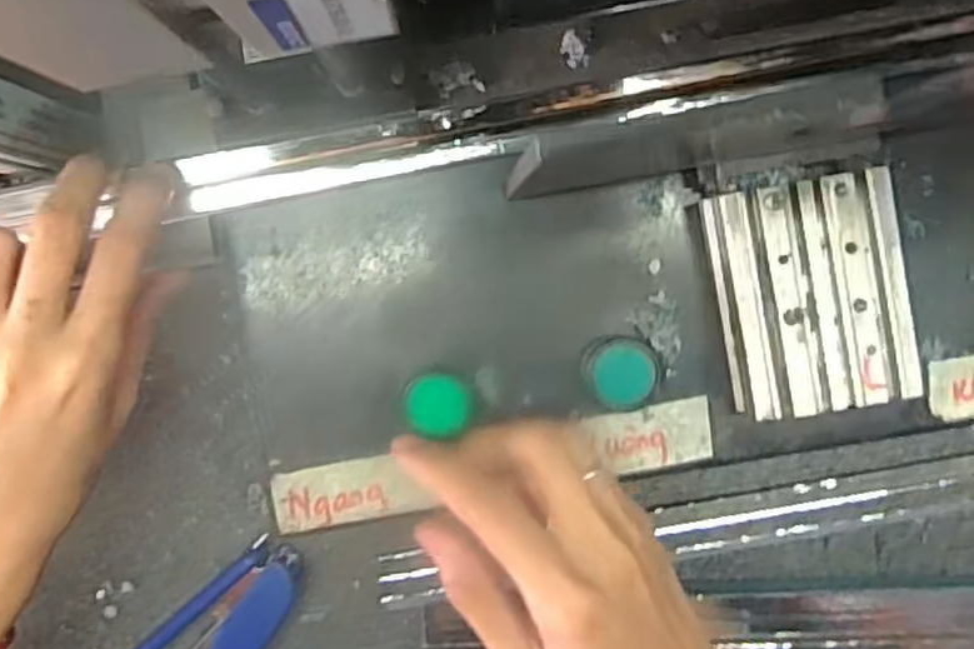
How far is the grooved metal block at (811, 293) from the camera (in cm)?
29.1
